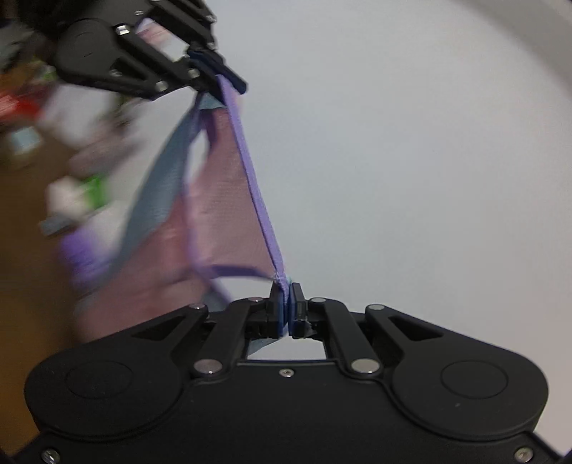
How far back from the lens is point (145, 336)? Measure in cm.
approximately 6.7 centimetres
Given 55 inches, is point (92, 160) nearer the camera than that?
yep
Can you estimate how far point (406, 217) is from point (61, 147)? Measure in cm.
approximately 121.2 centimetres
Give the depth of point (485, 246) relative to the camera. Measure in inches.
approximately 21.8 inches
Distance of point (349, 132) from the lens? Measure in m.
approximately 0.712 metres
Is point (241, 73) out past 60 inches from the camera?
nope
